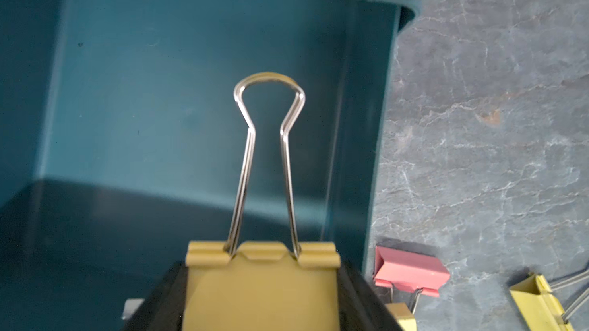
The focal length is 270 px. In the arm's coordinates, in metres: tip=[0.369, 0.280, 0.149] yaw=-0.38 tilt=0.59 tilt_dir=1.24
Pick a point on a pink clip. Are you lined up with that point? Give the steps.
Pink clip: at (412, 271)
Spot straight below the gripper: (260, 279)
Offset right in the image: about 0.115 m
Offset up in the image: about -0.039 m (as if seen from straight overhead; perspective puts the point's pixel above the landing spot)
Image right, in the arm's axes = (cos(yaw), sin(yaw)) = (cos(-0.38), sin(-0.38)) = (0.929, -0.371)
Image up, in the arm's axes = (-sin(yaw), cos(yaw)) = (0.371, 0.929)
Move = offset right * image right + offset up * image up = 0.115 * (0.929, -0.371) + (-0.039) * (0.371, 0.929) = (0.092, -0.079) m
Target = tip + move = (0.369, 0.280) + (0.092, -0.079) = (0.461, 0.201) m
Length of the move = sqrt(0.092^2 + (-0.079)^2) = 0.121 m
Lined up (within 0.02 m)? 0.121 >= 0.02, so no
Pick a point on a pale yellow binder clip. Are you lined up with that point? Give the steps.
Pale yellow binder clip: at (547, 317)
Spot straight below the gripper: (260, 279)
Offset right in the image: about 0.212 m
Offset up in the image: about -0.068 m
Image right, in the arm's axes = (cos(yaw), sin(yaw)) = (cos(-0.38), sin(-0.38)) = (0.929, -0.371)
Image up, in the arm's axes = (-sin(yaw), cos(yaw)) = (0.371, 0.929)
Move = offset right * image right + offset up * image up = 0.212 * (0.929, -0.371) + (-0.068) * (0.371, 0.929) = (0.172, -0.142) m
Target = tip + move = (0.369, 0.280) + (0.172, -0.142) = (0.541, 0.138) m
Length of the move = sqrt(0.172^2 + (-0.142)^2) = 0.223 m
Lined up (within 0.02 m)? 0.223 >= 0.02, so no
